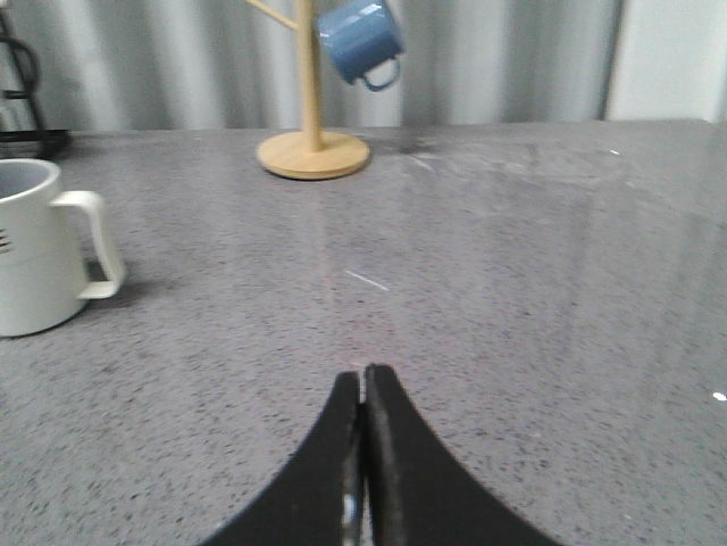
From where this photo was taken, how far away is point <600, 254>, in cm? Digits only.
44.7
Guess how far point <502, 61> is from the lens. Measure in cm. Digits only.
73.1
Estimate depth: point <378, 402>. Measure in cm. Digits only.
9.7
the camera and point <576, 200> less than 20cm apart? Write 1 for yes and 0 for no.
0
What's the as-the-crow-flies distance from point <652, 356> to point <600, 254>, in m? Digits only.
0.125
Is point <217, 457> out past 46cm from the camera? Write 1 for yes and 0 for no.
0
